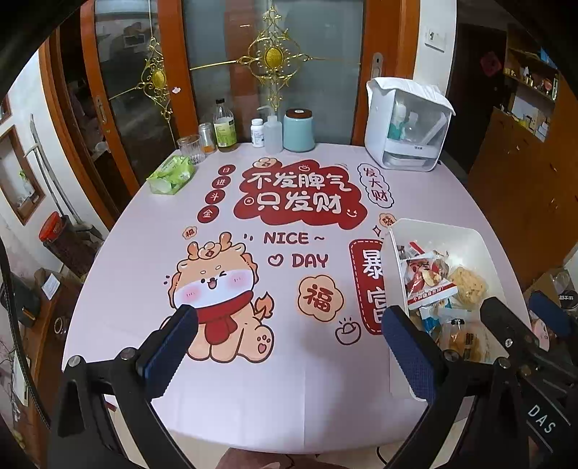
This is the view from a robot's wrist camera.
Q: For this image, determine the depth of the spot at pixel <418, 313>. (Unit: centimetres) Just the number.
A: 29.9
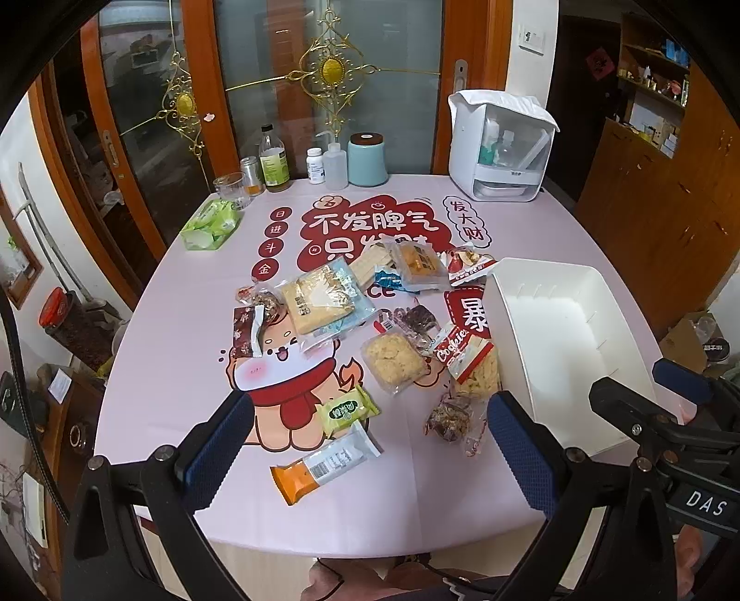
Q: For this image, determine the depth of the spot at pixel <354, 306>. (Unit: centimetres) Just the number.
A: 43.8
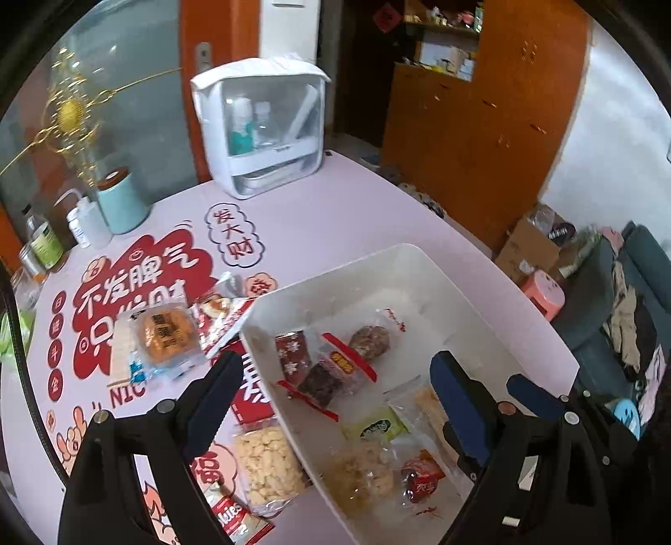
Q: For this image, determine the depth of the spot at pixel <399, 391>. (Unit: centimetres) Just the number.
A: 28.0
